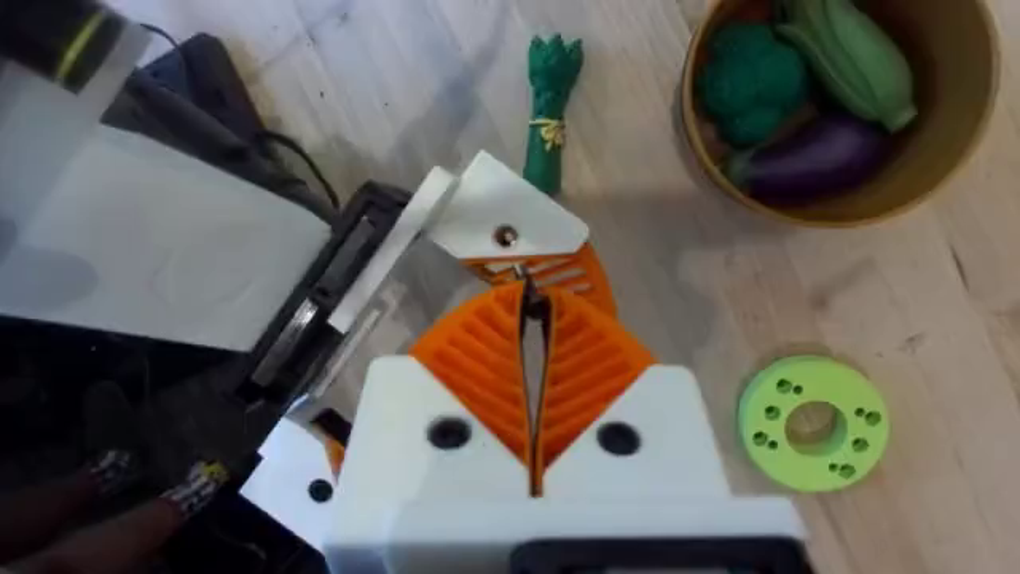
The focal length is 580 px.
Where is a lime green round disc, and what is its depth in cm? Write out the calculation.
Pixel: (816, 467)
Edges: (740, 424), (888, 424)
Span in pixels = 888 - 740 = 148 px
Actual span ≈ 8.9 cm
Distance = focal length · actual span / span in pixels = 580 · 8.9 / 148 = 34.9 cm
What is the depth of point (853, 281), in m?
0.38
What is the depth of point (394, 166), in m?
0.41
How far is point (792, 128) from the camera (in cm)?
34.8
